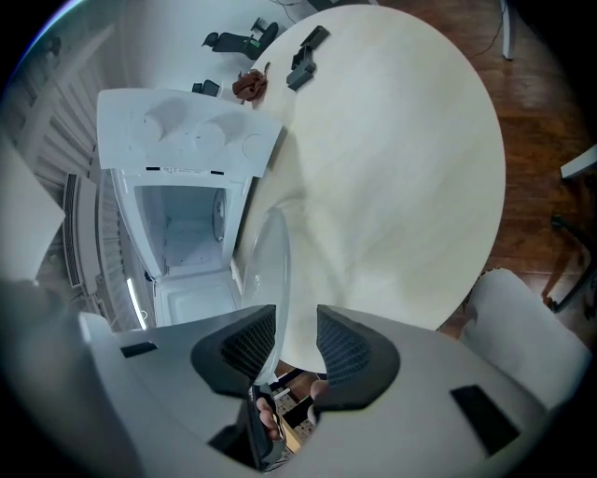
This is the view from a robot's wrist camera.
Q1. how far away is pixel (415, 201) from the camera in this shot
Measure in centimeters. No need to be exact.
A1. 9 centimetres

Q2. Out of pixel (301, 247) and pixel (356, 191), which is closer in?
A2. pixel (356, 191)

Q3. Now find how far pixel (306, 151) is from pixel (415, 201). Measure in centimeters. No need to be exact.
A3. 14 centimetres

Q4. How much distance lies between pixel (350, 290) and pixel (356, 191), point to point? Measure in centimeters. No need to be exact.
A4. 10 centimetres

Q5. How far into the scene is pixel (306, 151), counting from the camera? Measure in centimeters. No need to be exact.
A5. 17 centimetres

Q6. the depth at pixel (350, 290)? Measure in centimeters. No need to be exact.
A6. 14 centimetres

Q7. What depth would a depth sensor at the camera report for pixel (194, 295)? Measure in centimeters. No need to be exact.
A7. 33 centimetres

